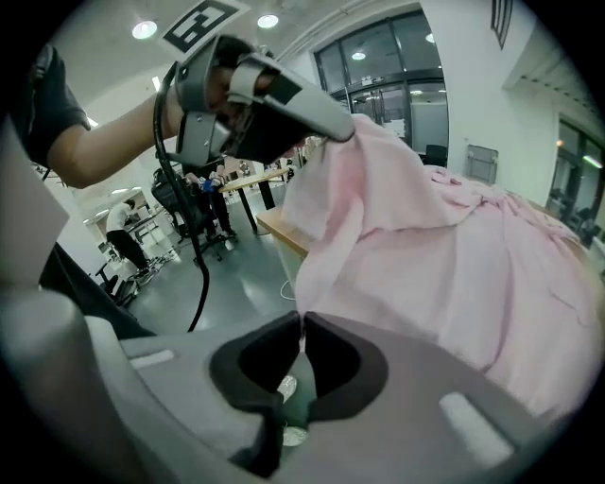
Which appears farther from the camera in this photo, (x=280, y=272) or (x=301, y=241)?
(x=280, y=272)

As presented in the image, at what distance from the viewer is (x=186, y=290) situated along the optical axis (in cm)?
133.3

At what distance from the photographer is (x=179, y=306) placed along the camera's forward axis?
3.792 ft

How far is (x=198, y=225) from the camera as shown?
1.427 metres

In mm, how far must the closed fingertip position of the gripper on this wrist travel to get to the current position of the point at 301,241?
151

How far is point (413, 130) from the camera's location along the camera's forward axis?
2.374 m

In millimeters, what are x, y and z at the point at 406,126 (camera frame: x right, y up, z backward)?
(2470, 2783, -2393)

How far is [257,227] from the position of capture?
231.2 centimetres

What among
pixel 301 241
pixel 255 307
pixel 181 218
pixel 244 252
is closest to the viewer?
pixel 301 241

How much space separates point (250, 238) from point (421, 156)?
419.5 centimetres

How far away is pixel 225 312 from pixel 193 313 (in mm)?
394

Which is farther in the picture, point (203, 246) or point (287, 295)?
point (203, 246)

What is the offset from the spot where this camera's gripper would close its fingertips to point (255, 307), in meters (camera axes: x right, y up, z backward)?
(-0.386, -0.483, -0.965)

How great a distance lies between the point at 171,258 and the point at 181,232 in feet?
3.895

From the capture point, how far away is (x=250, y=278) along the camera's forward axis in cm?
135.9

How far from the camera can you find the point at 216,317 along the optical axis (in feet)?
3.387

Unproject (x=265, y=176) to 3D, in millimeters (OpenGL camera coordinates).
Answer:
(-456, 776, -1562)

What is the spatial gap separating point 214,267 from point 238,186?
3.371ft

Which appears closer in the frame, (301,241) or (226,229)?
(301,241)

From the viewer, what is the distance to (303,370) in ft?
2.081

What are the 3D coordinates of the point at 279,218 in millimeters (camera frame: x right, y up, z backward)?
(-60, 57, -343)

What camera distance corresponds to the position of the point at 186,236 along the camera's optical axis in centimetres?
143.3

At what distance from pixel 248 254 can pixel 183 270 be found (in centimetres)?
103.5

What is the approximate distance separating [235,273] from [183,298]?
685 millimetres

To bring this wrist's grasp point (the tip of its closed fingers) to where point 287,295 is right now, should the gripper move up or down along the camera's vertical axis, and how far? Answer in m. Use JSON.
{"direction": "down", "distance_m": 0.380}

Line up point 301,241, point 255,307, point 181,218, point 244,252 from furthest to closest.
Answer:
1. point 244,252
2. point 181,218
3. point 255,307
4. point 301,241
